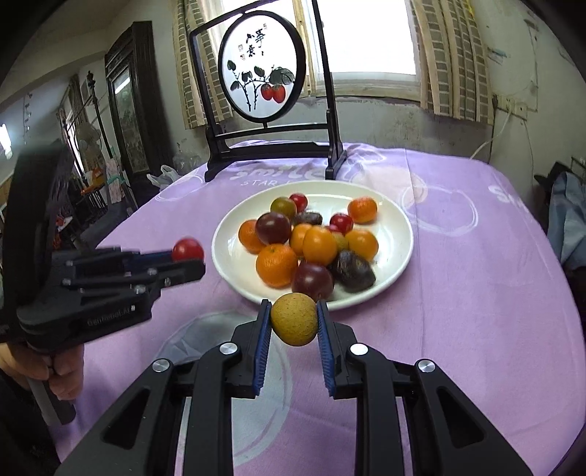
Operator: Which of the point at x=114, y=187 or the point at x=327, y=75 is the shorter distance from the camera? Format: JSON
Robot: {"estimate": "point at x=327, y=75"}
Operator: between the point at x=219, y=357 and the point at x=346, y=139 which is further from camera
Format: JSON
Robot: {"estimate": "point at x=346, y=139"}
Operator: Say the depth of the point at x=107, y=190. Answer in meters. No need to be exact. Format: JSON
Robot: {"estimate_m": 1.48}
